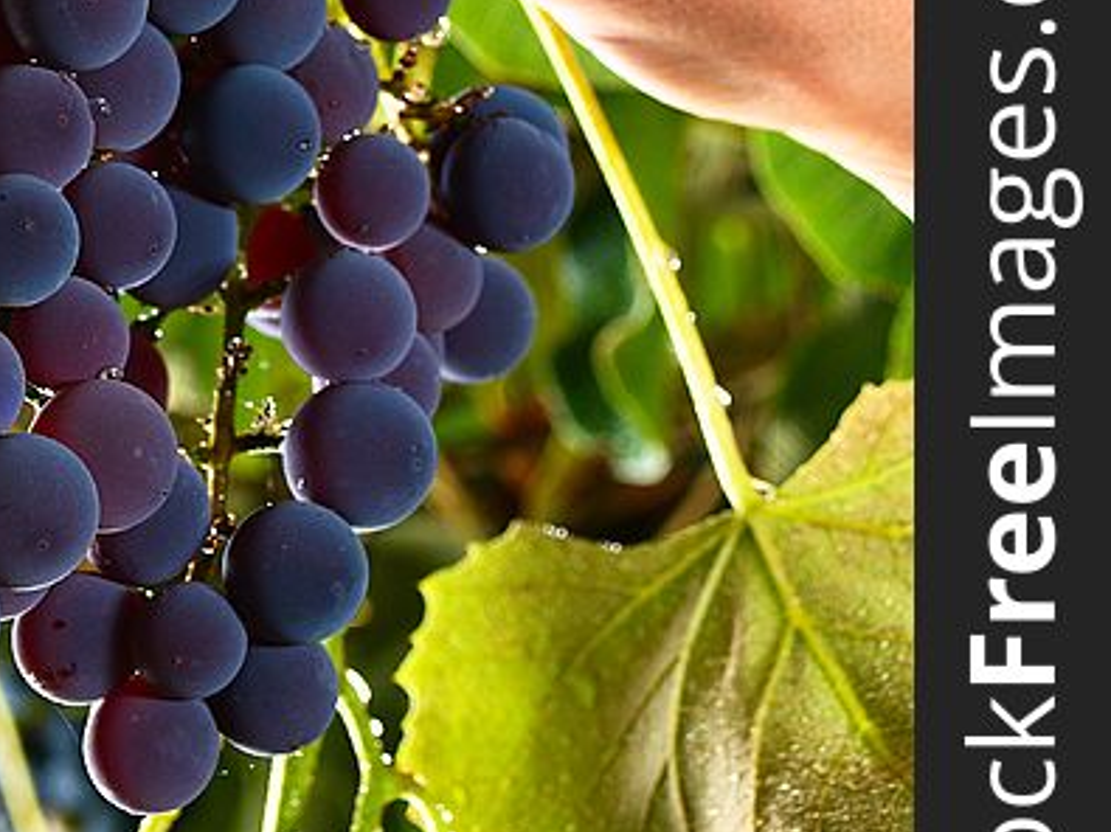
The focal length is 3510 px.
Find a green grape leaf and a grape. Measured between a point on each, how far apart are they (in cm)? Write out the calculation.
Green grape leaf: at (698, 718), depth ≈ 64.3 cm
Grape: at (116, 445), depth ≈ 48.5 cm
Gap in the image plane ≈ 11.3 cm
Depth gap = 64.3 − 48.5 = 15.8 cm
Total distance = √(gap in the image plane² + depth gap²) = √(11.3² + 15.8²) = 19.4 cm
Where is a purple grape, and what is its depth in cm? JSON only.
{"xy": [21, 510], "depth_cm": 46.9}
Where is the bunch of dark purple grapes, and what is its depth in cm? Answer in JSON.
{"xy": [136, 223], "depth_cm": 49.6}
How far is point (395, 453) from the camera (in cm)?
50.9
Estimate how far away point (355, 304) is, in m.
0.510
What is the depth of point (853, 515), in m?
0.653
